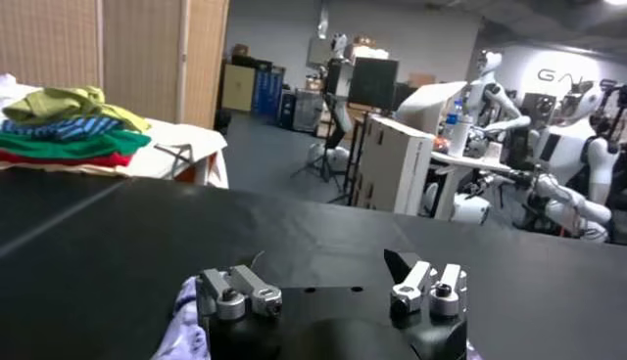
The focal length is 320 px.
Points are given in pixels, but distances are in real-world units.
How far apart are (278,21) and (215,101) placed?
4.72 meters

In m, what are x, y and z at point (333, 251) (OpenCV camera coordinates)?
(0.029, 0.104, 0.472)

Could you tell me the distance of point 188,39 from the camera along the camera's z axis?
6.334 feet

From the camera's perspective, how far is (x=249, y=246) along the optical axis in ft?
1.47

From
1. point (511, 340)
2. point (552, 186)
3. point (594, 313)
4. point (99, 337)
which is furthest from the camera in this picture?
point (552, 186)

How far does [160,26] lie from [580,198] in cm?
247.2

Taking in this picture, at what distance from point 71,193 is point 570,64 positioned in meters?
8.12

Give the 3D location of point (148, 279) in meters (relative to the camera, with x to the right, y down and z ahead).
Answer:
(-0.180, 0.107, 0.347)

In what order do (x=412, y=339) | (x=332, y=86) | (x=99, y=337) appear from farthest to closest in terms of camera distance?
(x=332, y=86) → (x=99, y=337) → (x=412, y=339)

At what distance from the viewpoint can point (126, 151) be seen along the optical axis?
2.162 feet

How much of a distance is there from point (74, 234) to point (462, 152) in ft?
4.84

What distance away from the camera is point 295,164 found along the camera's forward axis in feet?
12.98

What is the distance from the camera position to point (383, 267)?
1.489ft

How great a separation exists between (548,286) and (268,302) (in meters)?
0.51

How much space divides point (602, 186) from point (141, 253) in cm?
214.0

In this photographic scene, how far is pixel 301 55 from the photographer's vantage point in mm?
6621

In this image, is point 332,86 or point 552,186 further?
point 332,86

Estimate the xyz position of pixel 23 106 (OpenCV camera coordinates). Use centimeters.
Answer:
(-56.4, -14.5, 61.8)

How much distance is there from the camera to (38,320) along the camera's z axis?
27.3 cm

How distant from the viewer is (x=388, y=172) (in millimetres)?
1521

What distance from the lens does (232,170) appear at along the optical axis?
131.47 inches

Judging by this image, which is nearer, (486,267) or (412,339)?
(412,339)

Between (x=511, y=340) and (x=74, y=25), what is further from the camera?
(x=74, y=25)
